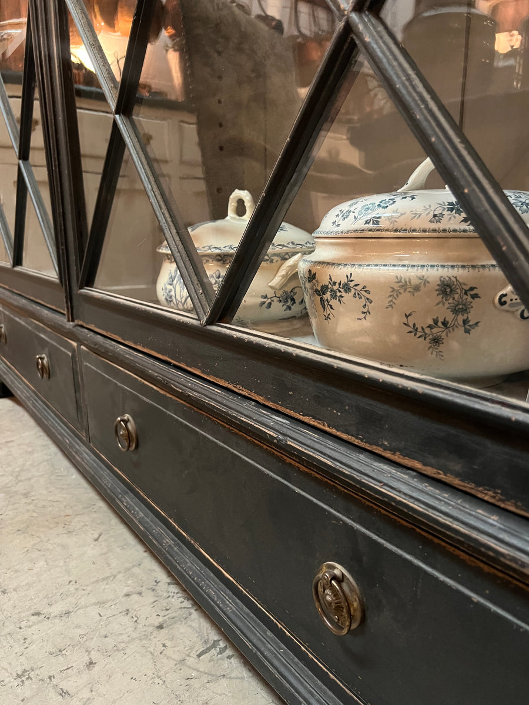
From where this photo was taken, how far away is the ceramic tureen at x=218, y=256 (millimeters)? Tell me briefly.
Looks like 1101 millimeters.

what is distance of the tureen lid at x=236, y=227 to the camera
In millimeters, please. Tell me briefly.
1051 millimeters from the camera.

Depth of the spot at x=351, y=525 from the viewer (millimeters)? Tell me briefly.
Roughly 890 millimeters.

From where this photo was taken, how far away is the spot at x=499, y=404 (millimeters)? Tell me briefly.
Its depth is about 725 millimeters.

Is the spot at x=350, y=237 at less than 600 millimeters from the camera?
no

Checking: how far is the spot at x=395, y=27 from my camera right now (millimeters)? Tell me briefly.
791 millimeters.

